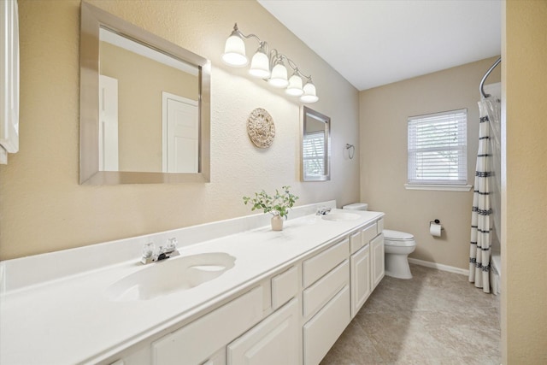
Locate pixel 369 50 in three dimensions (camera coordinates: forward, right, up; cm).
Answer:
(237, 101, 140)

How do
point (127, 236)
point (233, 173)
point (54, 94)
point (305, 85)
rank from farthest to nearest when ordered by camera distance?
point (305, 85) > point (233, 173) > point (127, 236) > point (54, 94)

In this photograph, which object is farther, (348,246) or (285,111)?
(285,111)

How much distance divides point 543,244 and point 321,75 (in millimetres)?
2206

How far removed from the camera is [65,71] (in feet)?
2.86

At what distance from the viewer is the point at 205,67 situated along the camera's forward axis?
133 cm

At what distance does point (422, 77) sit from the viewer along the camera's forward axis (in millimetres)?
2936

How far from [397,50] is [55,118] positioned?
9.44ft

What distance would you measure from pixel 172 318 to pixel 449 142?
340 centimetres

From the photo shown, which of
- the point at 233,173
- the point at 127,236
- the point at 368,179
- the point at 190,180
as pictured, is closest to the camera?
the point at 127,236

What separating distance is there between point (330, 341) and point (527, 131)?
4.87ft

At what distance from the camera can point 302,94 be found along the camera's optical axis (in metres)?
1.97

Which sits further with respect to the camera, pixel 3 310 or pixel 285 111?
pixel 285 111

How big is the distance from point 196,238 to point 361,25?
87.4 inches

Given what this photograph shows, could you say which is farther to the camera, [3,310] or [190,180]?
[190,180]

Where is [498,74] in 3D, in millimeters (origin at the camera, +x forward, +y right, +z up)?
(2434, 2436, 1165)

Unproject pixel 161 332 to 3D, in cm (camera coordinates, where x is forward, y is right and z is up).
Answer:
(57, -28, -38)

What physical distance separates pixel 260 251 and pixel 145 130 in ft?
2.69

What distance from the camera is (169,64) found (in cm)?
120

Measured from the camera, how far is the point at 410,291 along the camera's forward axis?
229cm

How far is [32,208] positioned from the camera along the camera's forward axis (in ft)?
2.64

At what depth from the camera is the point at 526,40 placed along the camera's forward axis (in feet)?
3.31

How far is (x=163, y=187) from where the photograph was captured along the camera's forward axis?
117 centimetres
